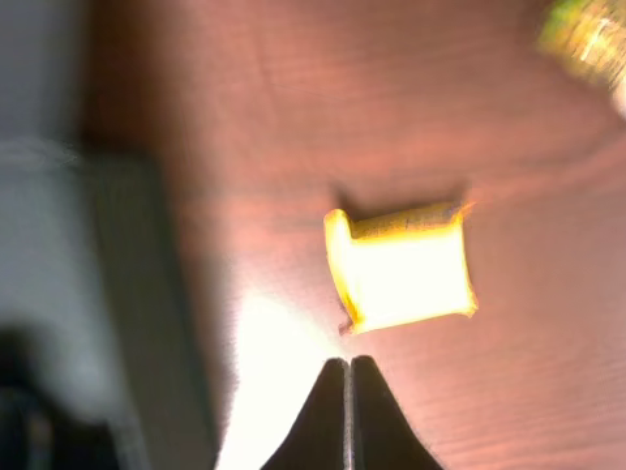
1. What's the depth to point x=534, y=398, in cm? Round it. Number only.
24
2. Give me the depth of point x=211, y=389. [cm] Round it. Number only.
24
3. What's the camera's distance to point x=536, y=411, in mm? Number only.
240
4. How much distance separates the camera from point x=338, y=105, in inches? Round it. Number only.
8
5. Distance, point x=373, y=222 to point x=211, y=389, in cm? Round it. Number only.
13
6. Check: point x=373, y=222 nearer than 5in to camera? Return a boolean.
False
